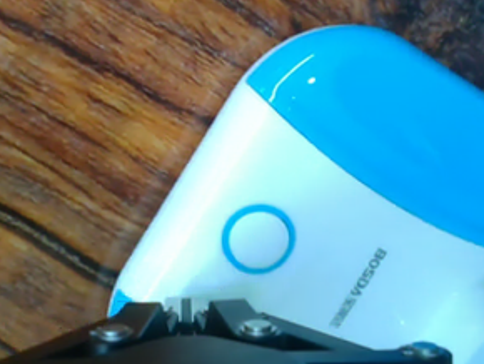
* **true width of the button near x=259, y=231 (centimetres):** 2.5
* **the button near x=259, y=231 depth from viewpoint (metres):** 0.262
